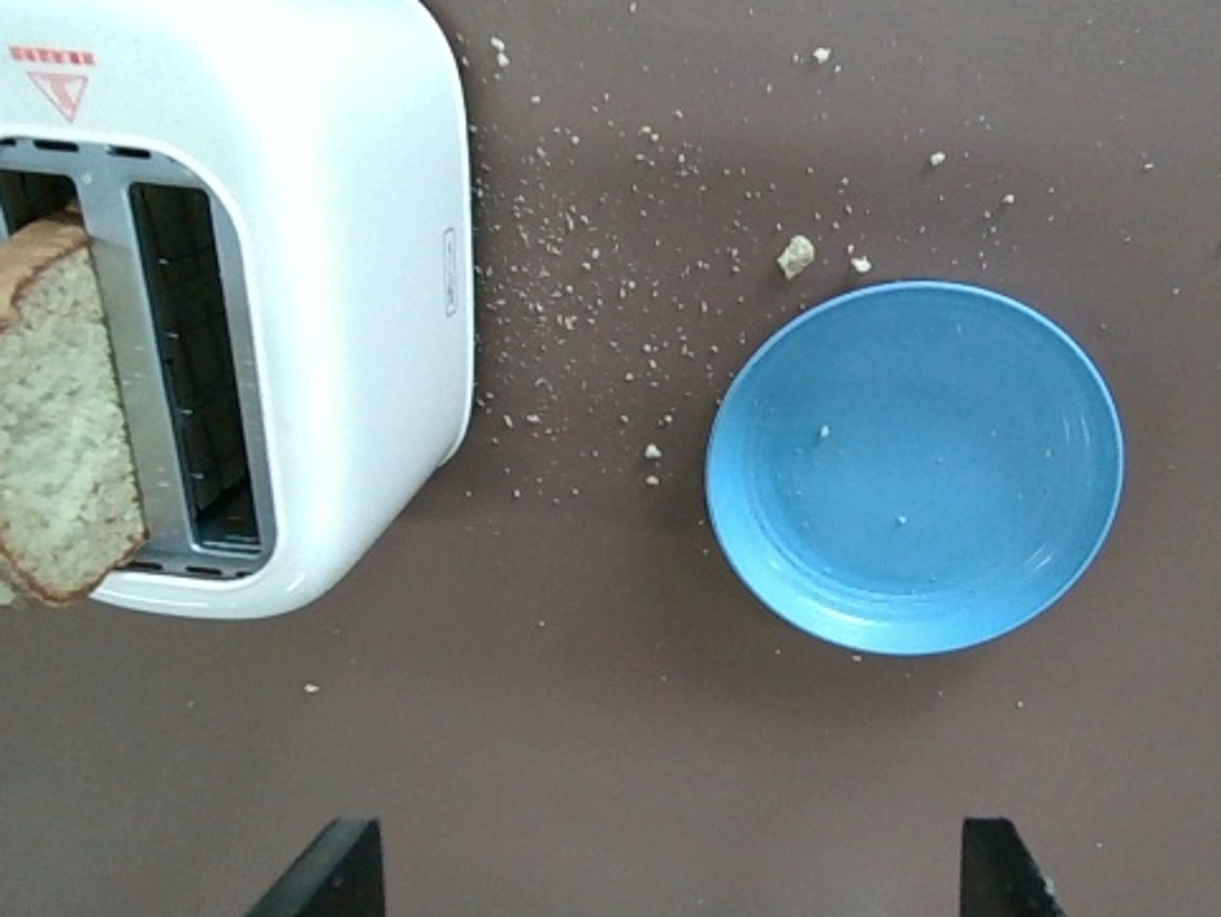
Input: Does a 100 mm opening suffice to grasp the blue plate at (x=915, y=469) across its width? Yes or no?
Output: No.
Input: Please tell me the depth of the toaster at (x=300, y=229) as seen from the camera. Roughly is fine. Use a full sentence.
Output: Along the camera's viewing axis, the toaster at (x=300, y=229) is 299 mm out.
Input: What's the depth of the blue plate at (x=915, y=469) in this frame? Roughly is fine. Use a full sentence.
Output: In this image, the depth of the blue plate at (x=915, y=469) is roughly 485 mm.
